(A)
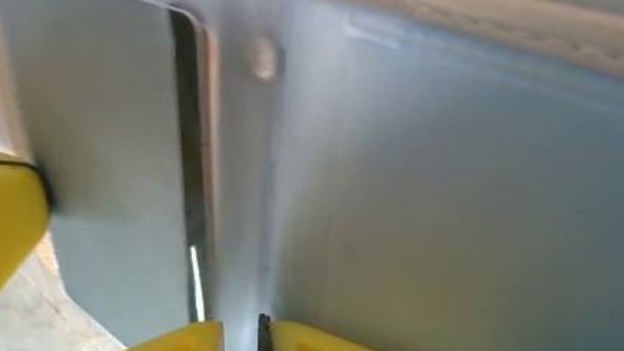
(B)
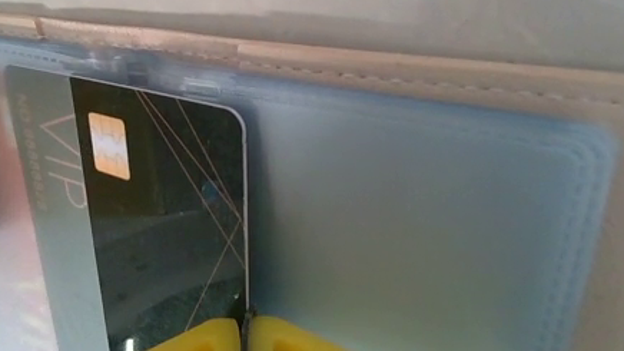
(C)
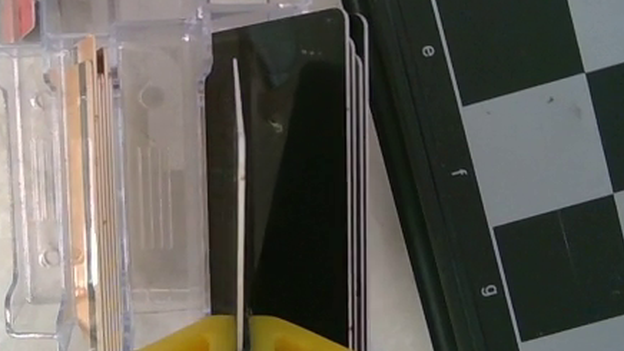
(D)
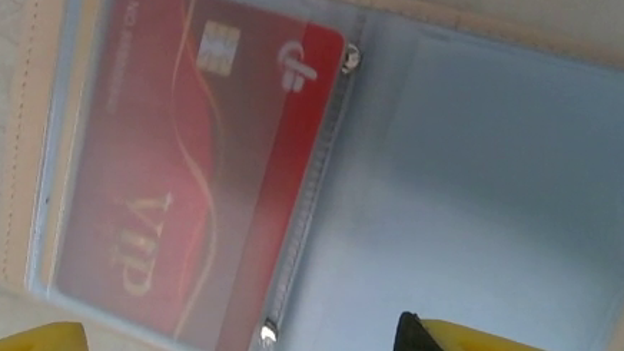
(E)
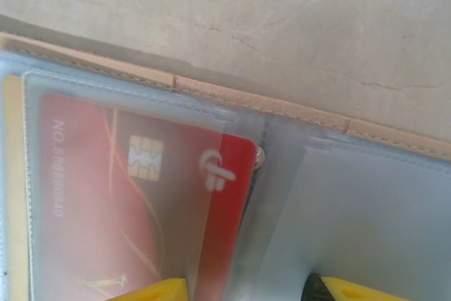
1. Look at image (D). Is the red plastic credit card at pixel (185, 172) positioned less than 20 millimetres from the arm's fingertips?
no
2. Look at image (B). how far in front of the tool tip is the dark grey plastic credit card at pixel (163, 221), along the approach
19 millimetres
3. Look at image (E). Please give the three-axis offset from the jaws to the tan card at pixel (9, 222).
72 millimetres left / 18 millimetres up / 10 millimetres forward
